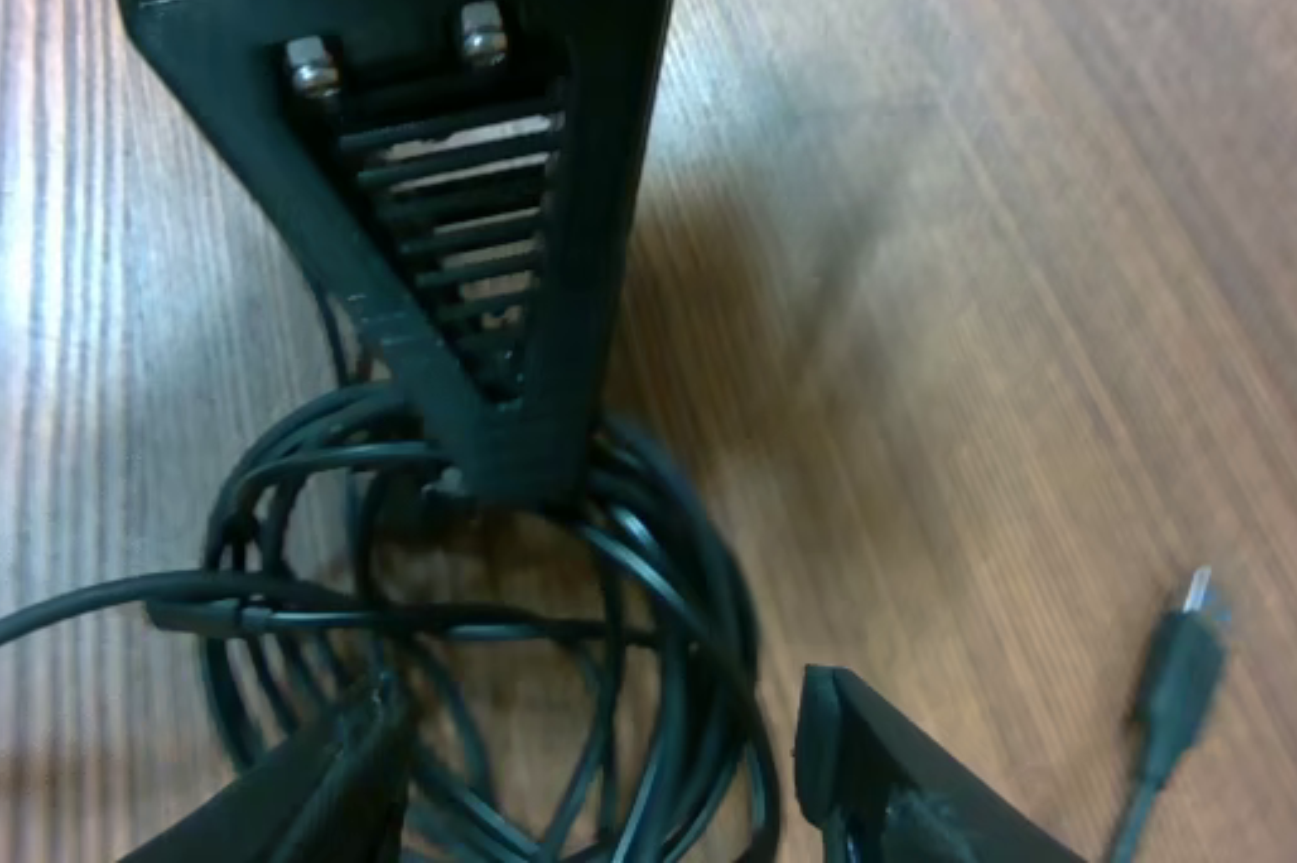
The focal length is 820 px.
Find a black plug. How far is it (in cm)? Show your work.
Location: (1184, 652)
Endpoints: (1135, 708), (1201, 726)
Span in the image = √((1201 − 1135)² + (726 − 708)²) = 68 px
True span ≈ 1.4 cm
Depth = focal length × true span ÷ span in the image = 820 × 1.4 ÷ 68 = 16.9 cm
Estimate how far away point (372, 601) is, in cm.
17.5
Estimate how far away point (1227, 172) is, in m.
0.225
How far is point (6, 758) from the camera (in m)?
0.166
